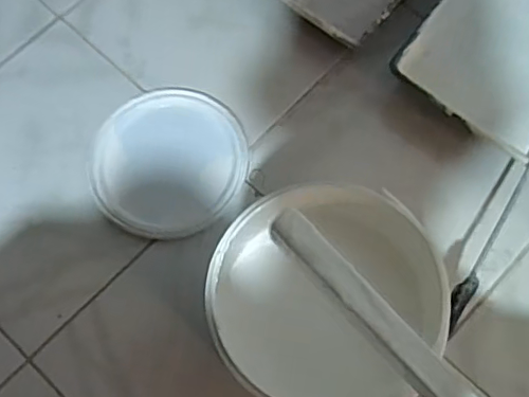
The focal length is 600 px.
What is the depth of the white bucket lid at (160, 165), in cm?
68.6
